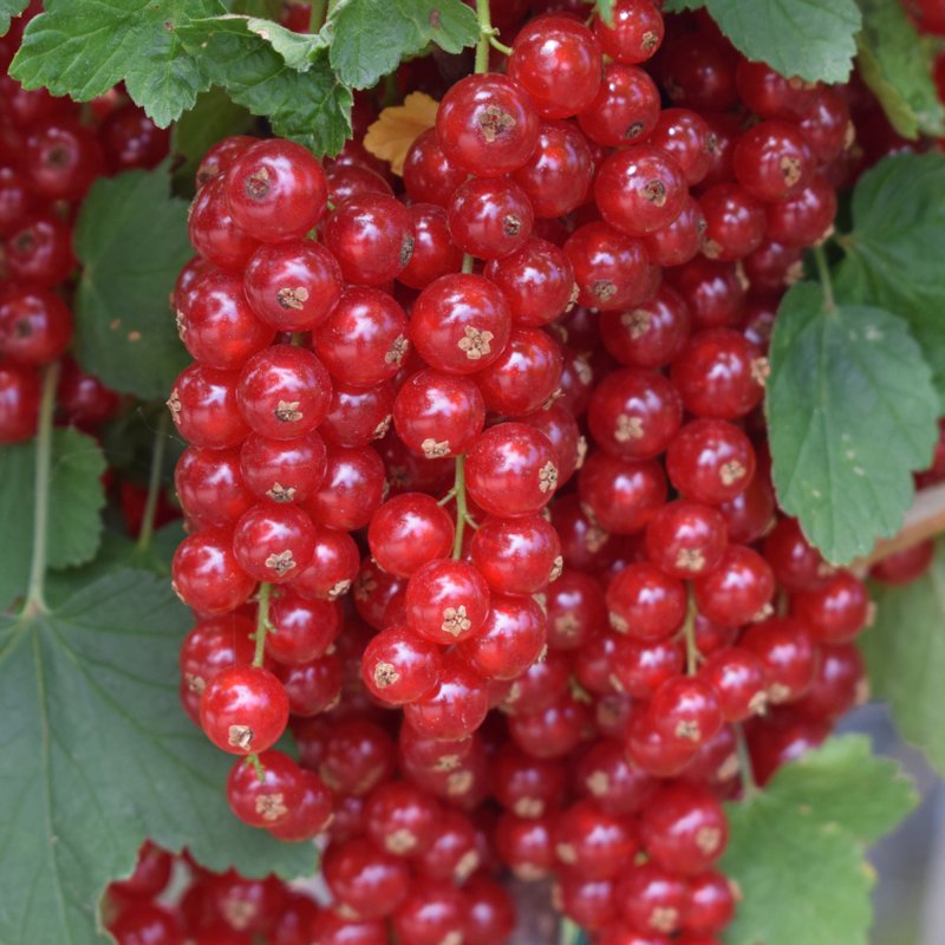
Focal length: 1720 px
the small green leaflet at [846, 419] est. width: 1.9 centimeters.
real length of the small green leaflet at [846, 419]: 3.1 centimeters.
measured depth of the small green leaflet at [846, 419]: 19.7 centimeters.
distance from camera to the yellow dried leaf at [401, 129]: 17.8 centimeters.
